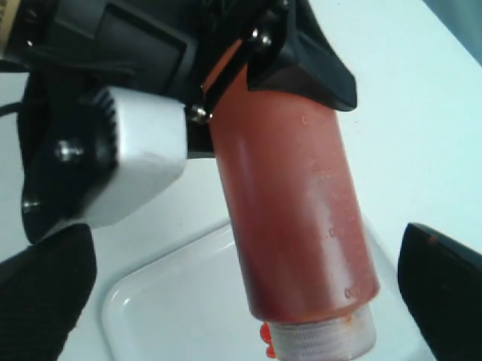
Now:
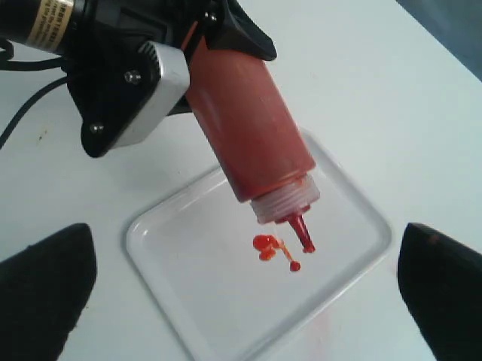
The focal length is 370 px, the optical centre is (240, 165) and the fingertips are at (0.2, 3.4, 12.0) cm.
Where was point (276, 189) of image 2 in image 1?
[311, 323]
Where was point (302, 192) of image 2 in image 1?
[350, 334]
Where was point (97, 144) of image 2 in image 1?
[36, 222]
